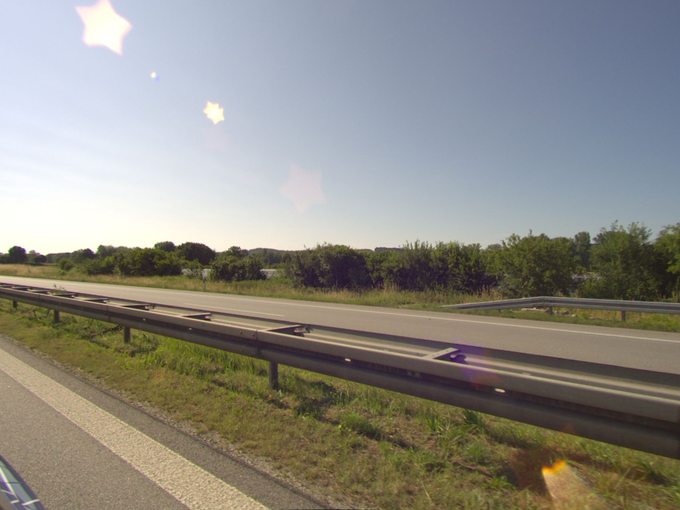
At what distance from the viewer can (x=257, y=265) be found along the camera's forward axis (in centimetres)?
4046

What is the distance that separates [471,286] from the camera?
27.5 metres

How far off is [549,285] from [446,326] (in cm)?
1315

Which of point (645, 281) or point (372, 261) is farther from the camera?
point (372, 261)

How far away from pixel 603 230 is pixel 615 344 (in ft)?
49.4

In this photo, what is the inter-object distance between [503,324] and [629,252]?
12922mm

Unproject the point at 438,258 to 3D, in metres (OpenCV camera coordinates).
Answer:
(6.43, 0.21, 27.91)

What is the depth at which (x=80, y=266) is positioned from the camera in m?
73.1

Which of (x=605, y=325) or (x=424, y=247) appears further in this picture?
(x=424, y=247)

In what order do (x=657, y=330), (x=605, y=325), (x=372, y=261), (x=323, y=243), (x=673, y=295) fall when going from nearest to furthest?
(x=657, y=330) → (x=605, y=325) → (x=673, y=295) → (x=372, y=261) → (x=323, y=243)

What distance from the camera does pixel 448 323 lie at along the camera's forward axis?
478 inches

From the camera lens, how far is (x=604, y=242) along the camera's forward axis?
21906mm

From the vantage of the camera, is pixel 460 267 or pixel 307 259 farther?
pixel 307 259

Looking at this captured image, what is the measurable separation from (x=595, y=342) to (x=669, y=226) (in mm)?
14405

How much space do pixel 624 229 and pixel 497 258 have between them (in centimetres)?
653

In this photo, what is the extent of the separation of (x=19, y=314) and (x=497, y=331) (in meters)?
12.9

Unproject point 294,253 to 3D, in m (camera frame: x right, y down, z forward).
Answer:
(-3.98, -0.09, 36.79)

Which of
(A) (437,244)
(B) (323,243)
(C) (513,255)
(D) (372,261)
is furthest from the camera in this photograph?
(B) (323,243)

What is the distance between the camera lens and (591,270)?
2303 cm

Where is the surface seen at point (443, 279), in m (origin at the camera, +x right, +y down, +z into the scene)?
(6.83, 1.56, 28.02)

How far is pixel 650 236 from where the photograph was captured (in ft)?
68.0

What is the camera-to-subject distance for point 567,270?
2259 centimetres

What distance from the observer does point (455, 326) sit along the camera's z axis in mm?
11406
